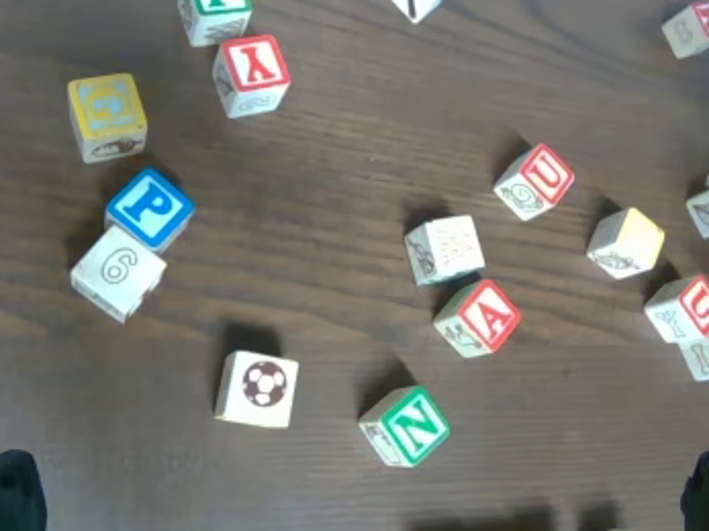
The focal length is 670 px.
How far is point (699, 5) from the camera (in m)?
0.496
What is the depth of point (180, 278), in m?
0.334
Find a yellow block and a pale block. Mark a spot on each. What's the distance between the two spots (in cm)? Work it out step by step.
Yellow block: pixel (105, 105), depth ≈ 31.1 cm
Pale block: pixel (624, 252), depth ≈ 40.7 cm
Difference in the image plane ≈ 29.0 cm
Depth difference = 40.7 - 31.1 = 9.6 cm
Total distance = √(difference in the image plane² + depth difference²) = √(29.0² + 9.6²) = 30.5 cm
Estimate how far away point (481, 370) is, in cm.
38.1
